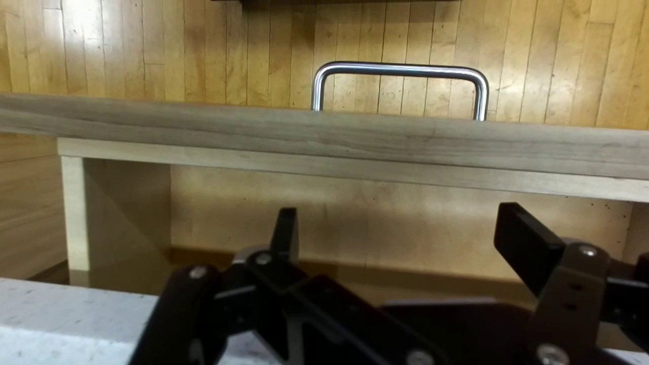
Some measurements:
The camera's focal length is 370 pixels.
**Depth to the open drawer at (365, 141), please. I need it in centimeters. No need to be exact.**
The open drawer at (365, 141) sits about 17 cm away.

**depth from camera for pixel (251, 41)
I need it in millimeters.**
Depth: 959 mm.

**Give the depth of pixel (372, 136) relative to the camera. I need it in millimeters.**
Roughly 165 mm from the viewpoint.

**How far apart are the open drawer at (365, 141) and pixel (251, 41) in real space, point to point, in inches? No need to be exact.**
Looks like 35 in.

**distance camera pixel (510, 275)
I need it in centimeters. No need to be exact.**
It's about 28 cm away.

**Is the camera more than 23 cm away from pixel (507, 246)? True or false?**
false

